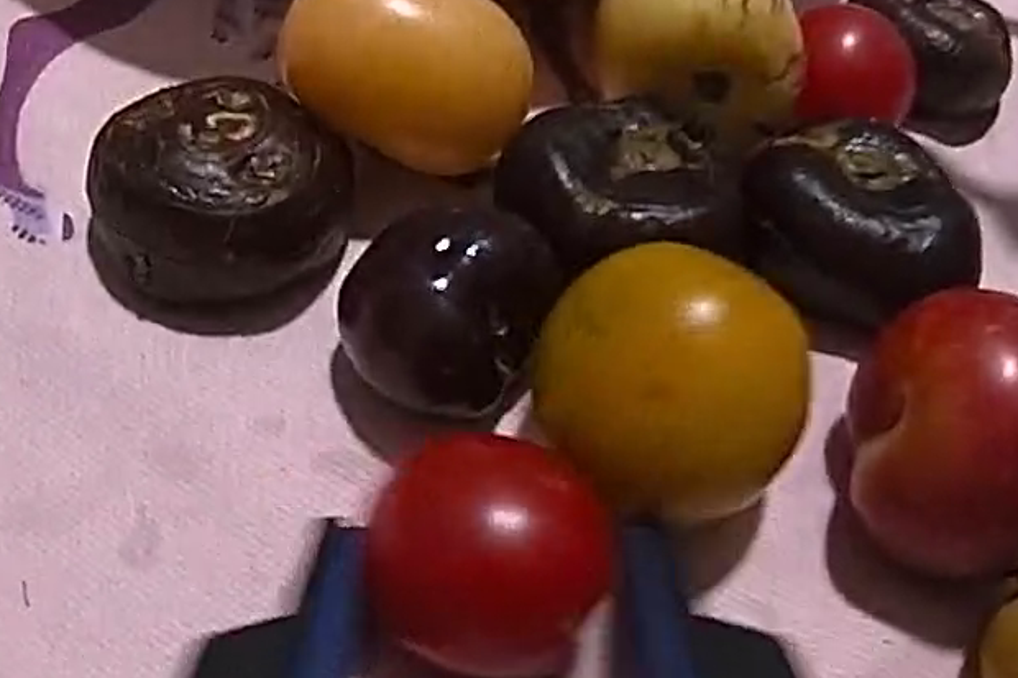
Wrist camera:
**Question:** Would a gripper starting at the left edge of the image have less or more risk of hitting the small red fruit at [982, 416] than one at the right edge?
[a] less [b] more
**Answer:** [a]

**Question:** Suppose someone at the camera is told the red tomato at [490, 542] is leftward of the small red fruit at [982, 416]. Were they told the truth?
[a] yes [b] no
**Answer:** [a]

